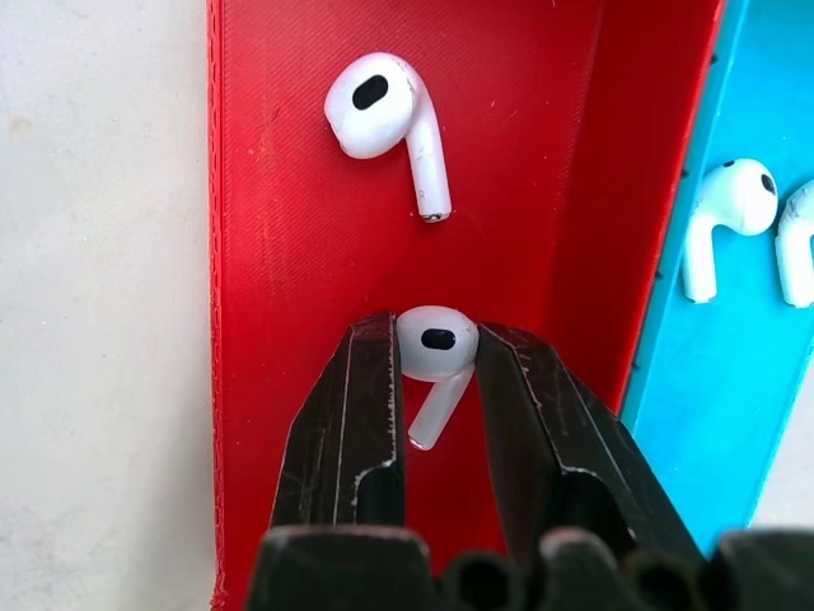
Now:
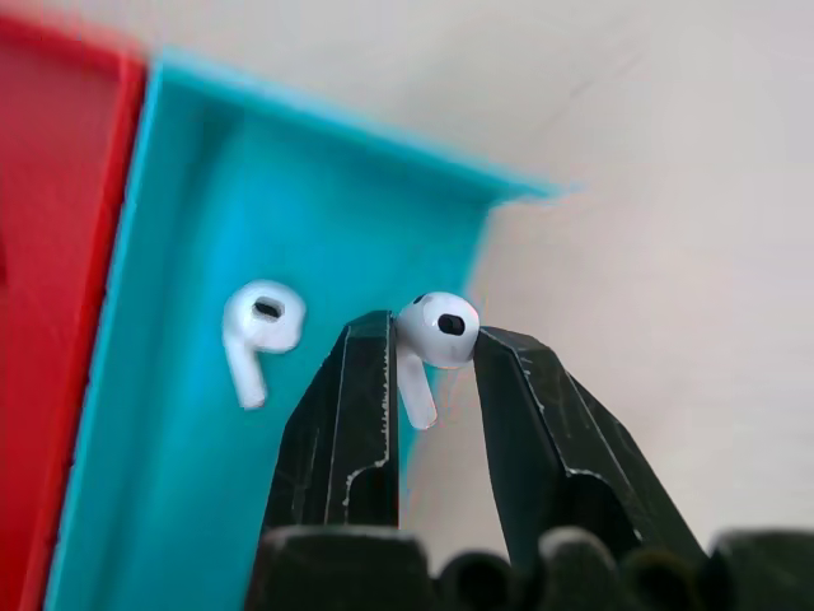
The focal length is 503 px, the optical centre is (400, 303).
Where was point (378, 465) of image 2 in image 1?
on the gripper
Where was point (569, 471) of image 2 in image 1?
on the gripper
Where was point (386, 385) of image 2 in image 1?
on the gripper
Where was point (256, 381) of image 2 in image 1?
[710, 256]
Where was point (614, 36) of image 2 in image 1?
out of view
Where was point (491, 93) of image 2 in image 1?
out of view
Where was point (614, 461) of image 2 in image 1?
on the gripper
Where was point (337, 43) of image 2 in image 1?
out of view
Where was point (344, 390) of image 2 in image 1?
on the gripper
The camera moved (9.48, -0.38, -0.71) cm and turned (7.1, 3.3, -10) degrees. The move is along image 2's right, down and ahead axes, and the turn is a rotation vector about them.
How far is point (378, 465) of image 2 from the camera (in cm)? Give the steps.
Same point in image 1: it moves with the camera, so can't triangulate
Depth by eye ≈ 6.2 cm
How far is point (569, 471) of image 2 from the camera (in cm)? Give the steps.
Same point in image 1: it moves with the camera, so can't triangulate
Depth by eye ≈ 6.2 cm
